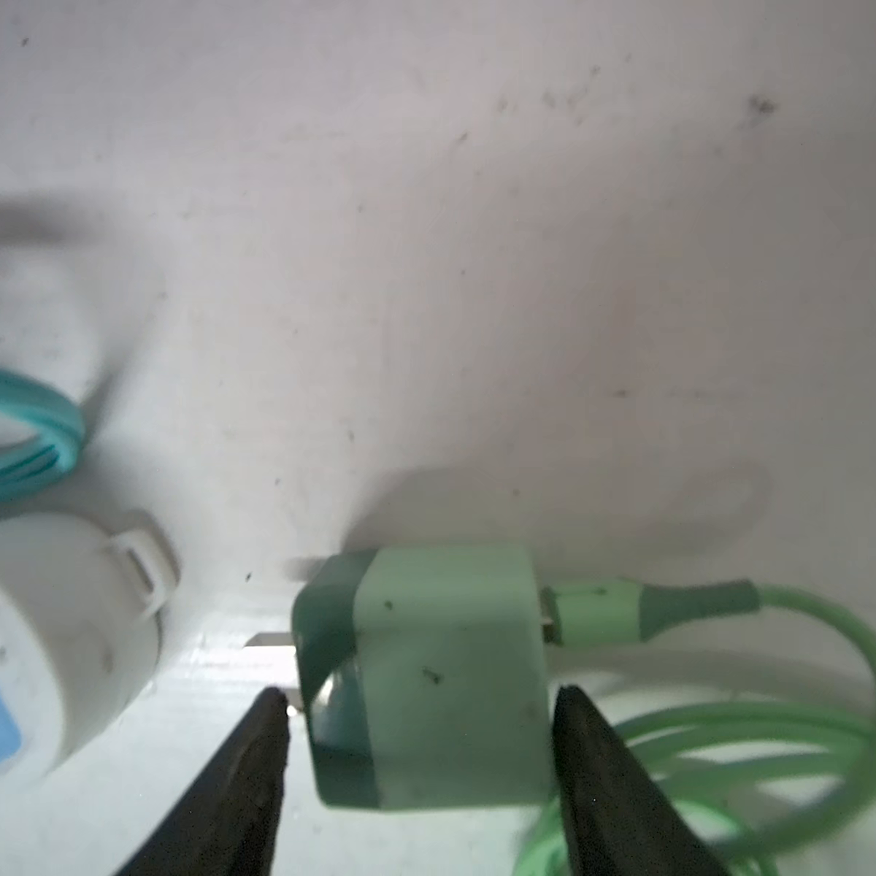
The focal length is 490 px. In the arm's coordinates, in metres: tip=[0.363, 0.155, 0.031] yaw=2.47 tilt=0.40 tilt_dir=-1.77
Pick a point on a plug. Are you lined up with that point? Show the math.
Plug: pixel (446, 644)
Going straight down, the gripper lands at: (418, 711)
Offset right in the image ≈ 0.006 m
Offset up in the image ≈ 0.016 m
Image right, in the arm's axes = (cos(yaw), sin(yaw)) = (cos(2.47), sin(2.47)) = (-0.783, 0.622)
Image up, in the arm's axes = (-sin(yaw), cos(yaw)) = (-0.622, -0.783)
Move = offset right · image right + offset up · image up = 0.006 · (-0.783, 0.622) + 0.016 · (-0.622, -0.783) = (-0.015, -0.009) m
Goal = tip + move = (0.363, 0.155) + (-0.015, -0.009) = (0.348, 0.146) m
Distance to move = √((-0.015)² + (-0.009)²) = 0.017 m
Lined up (within 0.02 m)? 0.017 < 0.02, so yes
